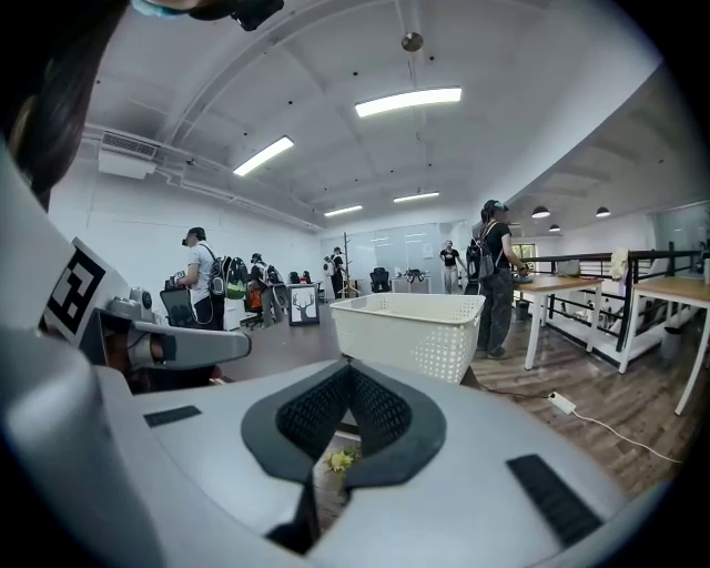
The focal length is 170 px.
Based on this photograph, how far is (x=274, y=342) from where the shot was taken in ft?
1.906

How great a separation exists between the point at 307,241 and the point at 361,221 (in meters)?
2.043

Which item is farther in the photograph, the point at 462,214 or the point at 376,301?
the point at 462,214

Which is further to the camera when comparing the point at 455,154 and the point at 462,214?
the point at 462,214

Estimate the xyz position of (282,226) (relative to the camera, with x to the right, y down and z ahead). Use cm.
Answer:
(-214.6, -163.9, 490.1)

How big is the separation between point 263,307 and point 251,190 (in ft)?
9.593

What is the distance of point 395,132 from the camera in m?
2.712

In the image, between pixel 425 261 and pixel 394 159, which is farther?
pixel 425 261

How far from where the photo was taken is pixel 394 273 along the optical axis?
5227mm

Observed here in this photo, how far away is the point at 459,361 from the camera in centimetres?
23.0

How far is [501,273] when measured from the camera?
4.037 feet

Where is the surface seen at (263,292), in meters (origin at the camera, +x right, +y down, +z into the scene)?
(-1.607, 0.239, 2.871)

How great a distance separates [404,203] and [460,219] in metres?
1.867

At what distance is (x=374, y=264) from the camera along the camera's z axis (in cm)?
554.4

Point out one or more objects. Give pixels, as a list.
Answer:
- small yellow-green scrap [338, 459]

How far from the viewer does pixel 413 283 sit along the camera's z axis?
4121mm

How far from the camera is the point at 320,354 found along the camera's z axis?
0.475m

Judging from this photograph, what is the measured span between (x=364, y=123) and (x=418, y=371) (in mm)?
3827
